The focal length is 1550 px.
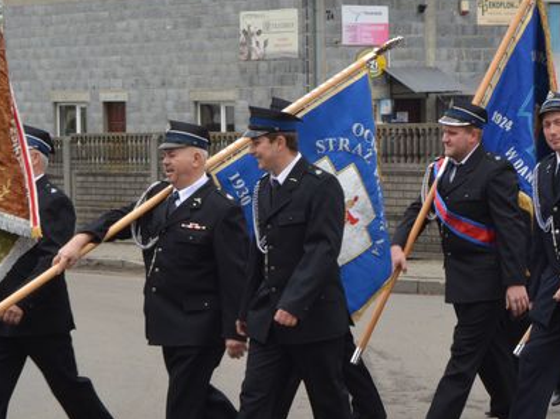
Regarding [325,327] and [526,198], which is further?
[526,198]

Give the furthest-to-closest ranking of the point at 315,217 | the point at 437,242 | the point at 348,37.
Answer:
the point at 348,37
the point at 437,242
the point at 315,217

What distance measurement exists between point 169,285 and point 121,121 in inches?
1072

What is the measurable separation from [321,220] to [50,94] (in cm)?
2946

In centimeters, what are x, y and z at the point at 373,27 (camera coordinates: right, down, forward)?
(181, -354, 3000)

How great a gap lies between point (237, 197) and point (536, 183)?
2.21 meters

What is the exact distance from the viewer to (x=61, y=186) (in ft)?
90.7

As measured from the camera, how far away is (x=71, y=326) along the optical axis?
27.5ft

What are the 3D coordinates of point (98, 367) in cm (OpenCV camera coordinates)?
(-144, 125, 1242)

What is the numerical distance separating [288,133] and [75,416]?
6.66 ft

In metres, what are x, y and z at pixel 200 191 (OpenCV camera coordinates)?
(-0.40, -0.09, 7.79)

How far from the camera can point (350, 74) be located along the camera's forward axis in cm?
937

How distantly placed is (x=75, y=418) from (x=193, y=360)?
0.99m

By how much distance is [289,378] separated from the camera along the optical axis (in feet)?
25.4

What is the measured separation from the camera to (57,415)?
1046 cm

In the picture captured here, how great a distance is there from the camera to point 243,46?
30.7 meters

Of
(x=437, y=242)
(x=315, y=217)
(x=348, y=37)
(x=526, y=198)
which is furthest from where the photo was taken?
(x=348, y=37)

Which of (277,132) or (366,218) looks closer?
(277,132)

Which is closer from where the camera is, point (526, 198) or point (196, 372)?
point (196, 372)

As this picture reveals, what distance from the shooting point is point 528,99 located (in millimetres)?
10164

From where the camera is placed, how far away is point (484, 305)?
8.47 m

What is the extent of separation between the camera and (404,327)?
1463 cm

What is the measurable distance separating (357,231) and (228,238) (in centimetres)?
191
